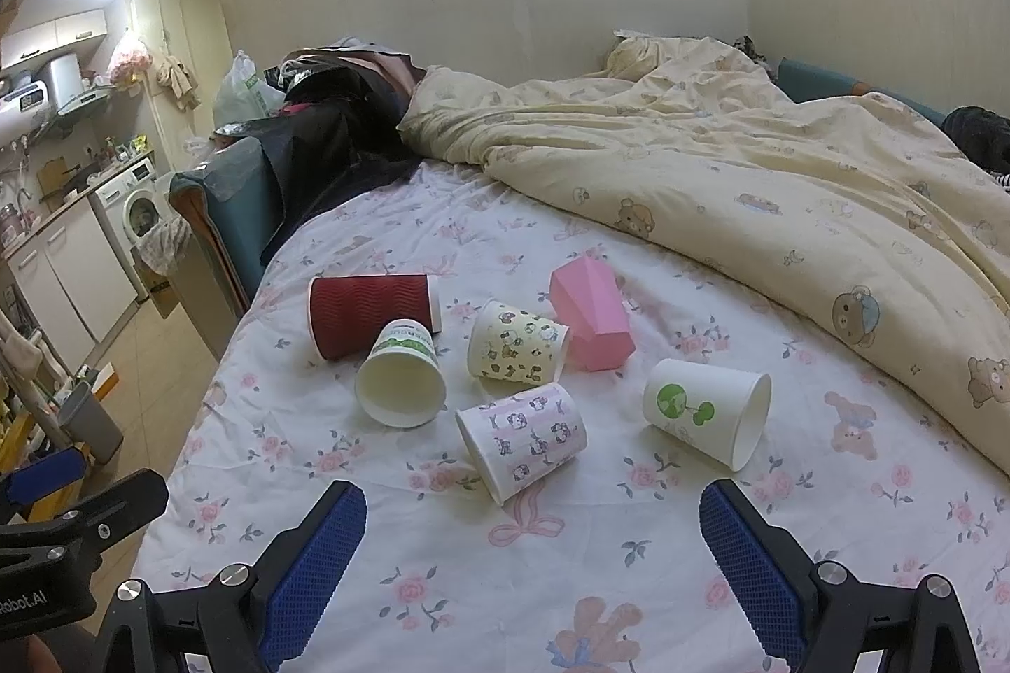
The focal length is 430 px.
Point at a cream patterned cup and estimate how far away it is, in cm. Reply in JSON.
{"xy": [515, 344], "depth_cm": 33.3}
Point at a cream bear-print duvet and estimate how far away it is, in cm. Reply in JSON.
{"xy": [760, 180], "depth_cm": 46.9}
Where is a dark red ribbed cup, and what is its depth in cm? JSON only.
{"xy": [372, 316], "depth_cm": 38.3}
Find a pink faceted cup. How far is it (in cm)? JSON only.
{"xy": [592, 316], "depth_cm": 35.8}
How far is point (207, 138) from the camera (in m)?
0.701
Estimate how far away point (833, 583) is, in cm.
6.1
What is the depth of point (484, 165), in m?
0.761
